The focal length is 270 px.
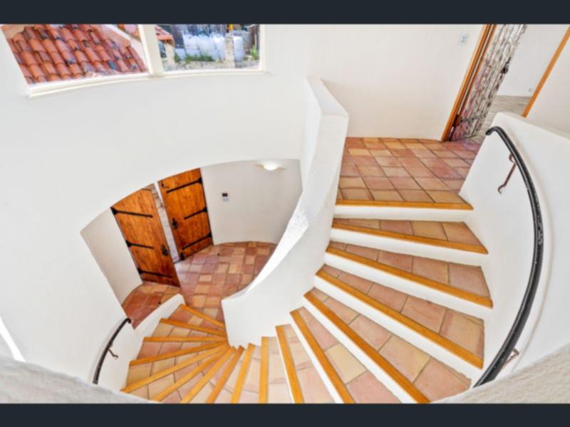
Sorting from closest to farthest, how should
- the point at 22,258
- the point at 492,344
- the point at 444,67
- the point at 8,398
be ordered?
the point at 8,398
the point at 492,344
the point at 22,258
the point at 444,67

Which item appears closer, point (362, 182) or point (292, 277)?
point (292, 277)

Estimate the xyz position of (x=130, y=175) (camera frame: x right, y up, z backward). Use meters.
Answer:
(-1.78, 0.44, -3.11)

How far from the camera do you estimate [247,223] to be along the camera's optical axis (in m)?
5.93

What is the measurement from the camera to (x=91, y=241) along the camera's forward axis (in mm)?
4016

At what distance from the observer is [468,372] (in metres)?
1.75

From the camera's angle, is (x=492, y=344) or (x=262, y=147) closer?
(x=492, y=344)

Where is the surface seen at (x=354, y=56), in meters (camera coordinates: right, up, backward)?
(0.89, 2.01, -3.44)

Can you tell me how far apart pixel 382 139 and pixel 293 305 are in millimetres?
2875

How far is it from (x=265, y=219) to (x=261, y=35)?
351 cm

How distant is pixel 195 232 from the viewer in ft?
18.5

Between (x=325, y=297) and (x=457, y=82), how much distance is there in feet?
11.3

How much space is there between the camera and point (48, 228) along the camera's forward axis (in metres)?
2.29

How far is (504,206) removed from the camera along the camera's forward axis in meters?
2.03

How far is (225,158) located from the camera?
3.94 m

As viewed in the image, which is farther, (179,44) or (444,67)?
(444,67)

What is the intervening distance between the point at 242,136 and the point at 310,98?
3.79ft

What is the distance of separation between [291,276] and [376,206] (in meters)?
1.10

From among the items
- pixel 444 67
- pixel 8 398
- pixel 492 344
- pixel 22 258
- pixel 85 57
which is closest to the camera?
pixel 8 398

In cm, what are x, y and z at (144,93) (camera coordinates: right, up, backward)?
(-150, 128, -288)

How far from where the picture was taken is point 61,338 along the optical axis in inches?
96.3

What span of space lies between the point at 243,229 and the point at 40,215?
3963 millimetres

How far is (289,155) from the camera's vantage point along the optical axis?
4.15 meters
